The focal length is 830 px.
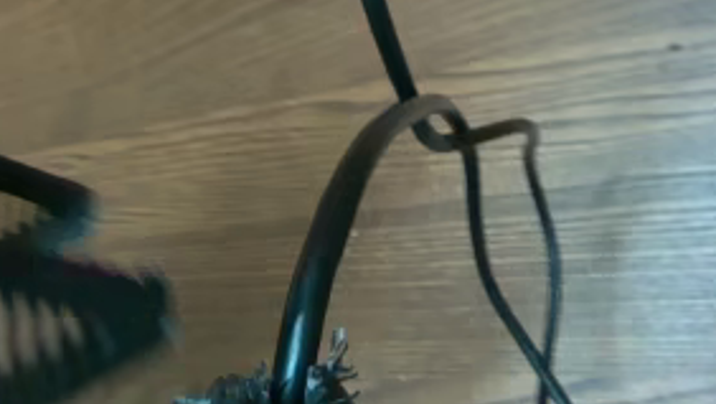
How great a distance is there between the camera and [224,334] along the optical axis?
492mm

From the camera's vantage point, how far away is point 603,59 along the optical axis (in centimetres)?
41.6

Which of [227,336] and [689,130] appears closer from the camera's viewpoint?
[689,130]

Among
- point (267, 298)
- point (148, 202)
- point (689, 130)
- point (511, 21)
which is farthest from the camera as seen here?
point (148, 202)

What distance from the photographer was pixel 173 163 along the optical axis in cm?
52.4

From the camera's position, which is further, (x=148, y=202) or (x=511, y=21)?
(x=148, y=202)

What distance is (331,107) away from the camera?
479 mm

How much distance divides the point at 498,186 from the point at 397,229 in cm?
6.0

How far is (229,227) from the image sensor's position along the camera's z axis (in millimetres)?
499

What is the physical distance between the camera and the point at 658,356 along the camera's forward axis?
15.36 inches

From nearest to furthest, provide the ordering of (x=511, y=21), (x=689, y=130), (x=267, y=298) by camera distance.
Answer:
(x=689, y=130)
(x=511, y=21)
(x=267, y=298)

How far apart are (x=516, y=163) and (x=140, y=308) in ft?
0.938

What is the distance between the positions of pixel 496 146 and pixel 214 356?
0.206m

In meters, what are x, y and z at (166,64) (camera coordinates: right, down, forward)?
(-0.128, -0.092, 0.538)

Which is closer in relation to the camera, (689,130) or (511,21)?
(689,130)

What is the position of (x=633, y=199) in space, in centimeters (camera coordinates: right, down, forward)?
(13.0, -0.2, 40.2)

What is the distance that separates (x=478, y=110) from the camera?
440 mm

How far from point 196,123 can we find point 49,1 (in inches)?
7.13

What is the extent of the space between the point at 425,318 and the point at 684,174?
145 millimetres

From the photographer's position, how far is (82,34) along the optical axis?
1.892ft

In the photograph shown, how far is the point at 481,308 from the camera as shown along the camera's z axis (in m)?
0.428

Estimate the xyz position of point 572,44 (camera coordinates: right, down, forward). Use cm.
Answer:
(10.9, -8.1, 42.3)

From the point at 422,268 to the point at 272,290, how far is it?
0.304ft
